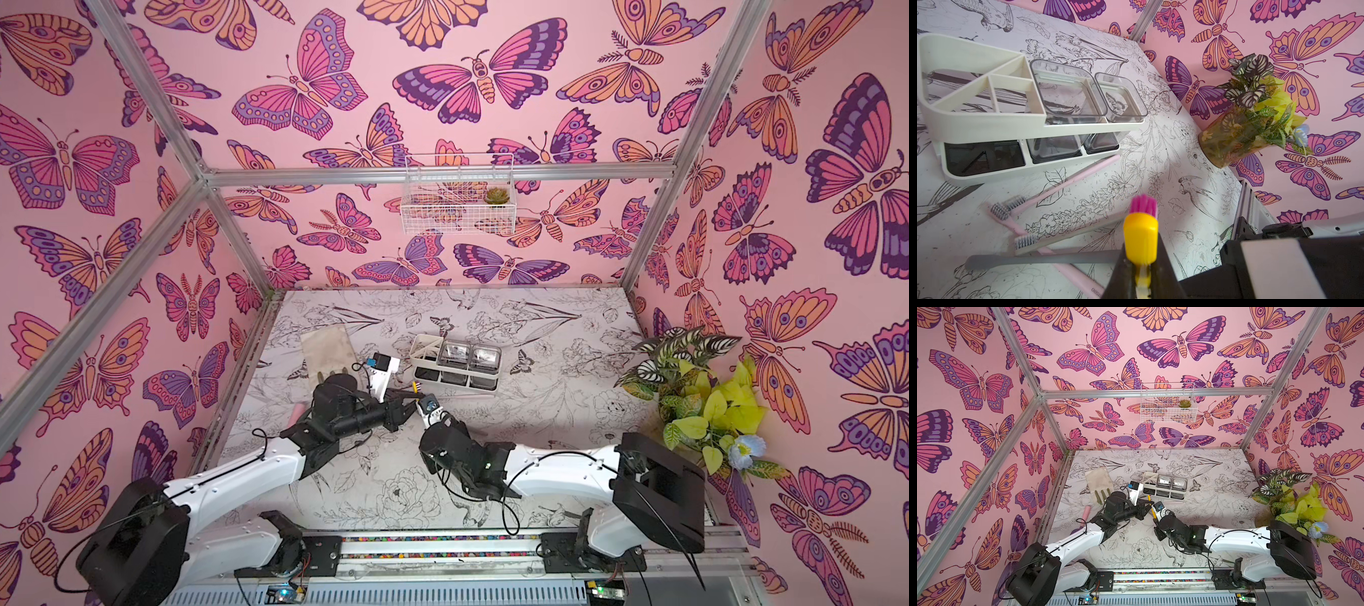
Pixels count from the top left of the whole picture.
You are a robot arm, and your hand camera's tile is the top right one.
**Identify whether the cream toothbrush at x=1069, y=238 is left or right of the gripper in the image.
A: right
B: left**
B

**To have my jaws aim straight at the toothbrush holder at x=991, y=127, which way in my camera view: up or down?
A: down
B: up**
B

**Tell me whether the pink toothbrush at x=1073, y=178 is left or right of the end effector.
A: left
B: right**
A

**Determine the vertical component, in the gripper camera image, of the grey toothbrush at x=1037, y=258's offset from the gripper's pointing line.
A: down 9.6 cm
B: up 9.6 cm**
A

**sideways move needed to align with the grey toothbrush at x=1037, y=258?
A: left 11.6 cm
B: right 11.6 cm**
A

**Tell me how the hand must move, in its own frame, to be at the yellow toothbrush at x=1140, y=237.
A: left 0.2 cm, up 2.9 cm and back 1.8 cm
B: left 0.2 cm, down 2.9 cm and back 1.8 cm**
A

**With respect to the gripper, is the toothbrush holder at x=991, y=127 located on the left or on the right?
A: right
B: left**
B

